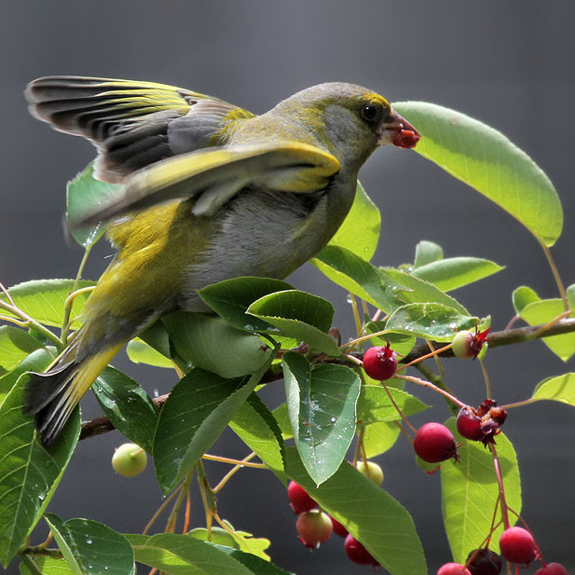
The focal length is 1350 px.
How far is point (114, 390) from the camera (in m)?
0.41
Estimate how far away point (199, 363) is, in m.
0.40
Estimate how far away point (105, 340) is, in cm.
42.2
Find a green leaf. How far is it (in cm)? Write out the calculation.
Position in the image: (23, 472)
Edge pixels: (5, 566), (25, 377)
Span in pixels = sqrt((25 - 5)**2 + (566 - 377)**2) = 190 px
True span ~ 5.3 cm
Distance from the camera = focal length * true span / span in pixels = 1350 * 5.3 / 190 = 37.7 cm
